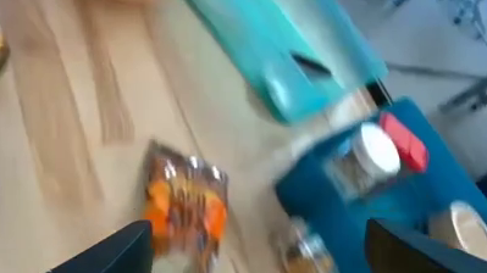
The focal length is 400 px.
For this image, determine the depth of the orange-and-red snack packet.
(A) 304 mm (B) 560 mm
(A) 304 mm
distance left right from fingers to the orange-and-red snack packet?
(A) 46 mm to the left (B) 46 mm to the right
(A) 46 mm to the left
